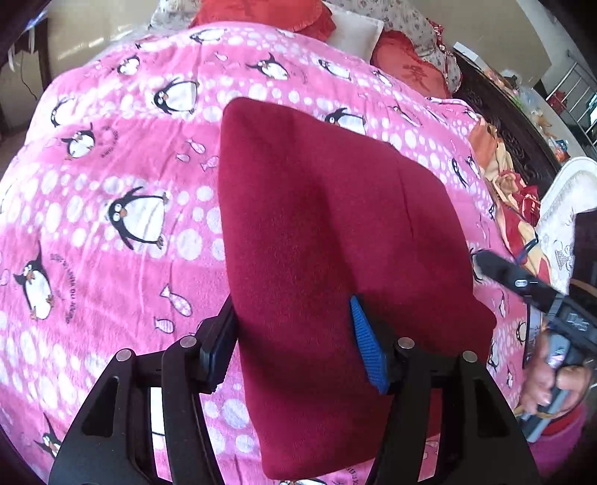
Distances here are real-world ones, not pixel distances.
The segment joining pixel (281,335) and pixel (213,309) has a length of 0.065 m.
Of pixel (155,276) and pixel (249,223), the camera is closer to pixel (249,223).
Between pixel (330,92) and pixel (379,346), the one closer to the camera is pixel (379,346).
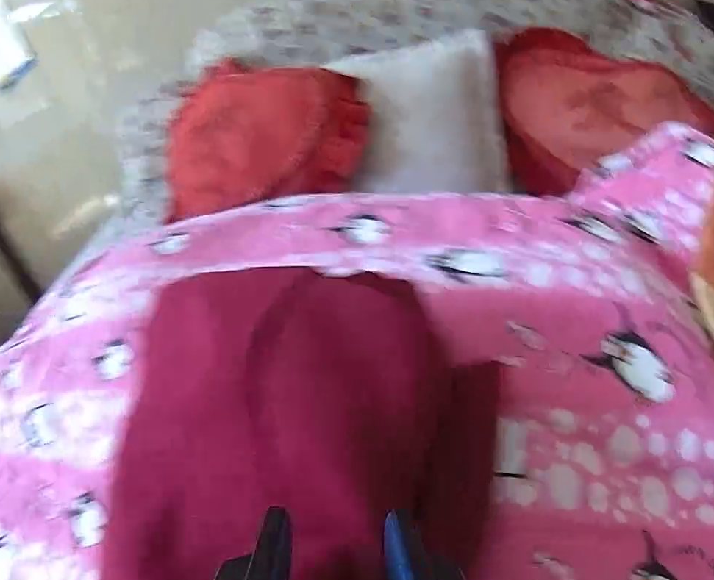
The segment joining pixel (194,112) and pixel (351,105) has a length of 0.330 m.
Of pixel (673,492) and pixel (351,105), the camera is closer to pixel (673,492).
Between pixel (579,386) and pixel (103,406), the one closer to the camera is pixel (579,386).
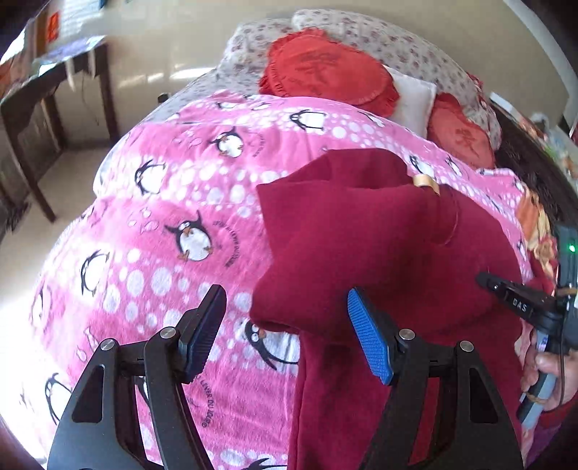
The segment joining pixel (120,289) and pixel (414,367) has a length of 0.206 m.
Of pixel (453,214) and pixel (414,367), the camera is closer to pixel (414,367).
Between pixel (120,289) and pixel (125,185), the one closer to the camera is pixel (120,289).
